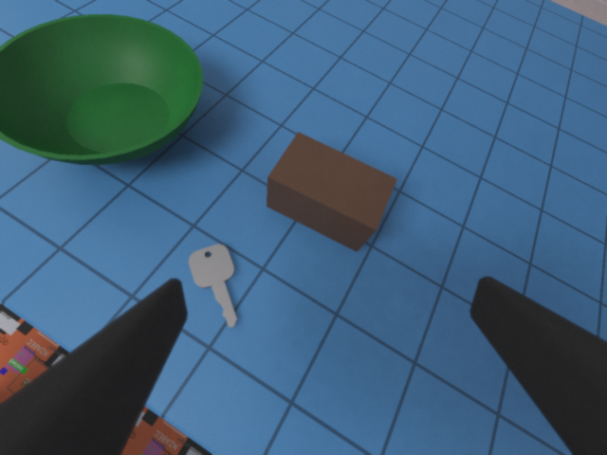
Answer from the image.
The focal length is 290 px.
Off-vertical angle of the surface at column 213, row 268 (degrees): 90°
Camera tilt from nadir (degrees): 26°
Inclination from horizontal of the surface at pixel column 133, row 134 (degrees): 0°
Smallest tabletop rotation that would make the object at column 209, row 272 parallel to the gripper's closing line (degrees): 67°
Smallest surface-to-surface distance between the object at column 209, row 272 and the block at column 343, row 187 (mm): 40 millimeters
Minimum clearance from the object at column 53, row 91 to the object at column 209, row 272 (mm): 65 millimeters
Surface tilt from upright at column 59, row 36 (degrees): 24°
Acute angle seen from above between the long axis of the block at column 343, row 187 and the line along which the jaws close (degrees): 26°
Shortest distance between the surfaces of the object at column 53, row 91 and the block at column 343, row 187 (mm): 62 millimeters
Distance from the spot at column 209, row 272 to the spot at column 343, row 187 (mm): 95 millimeters
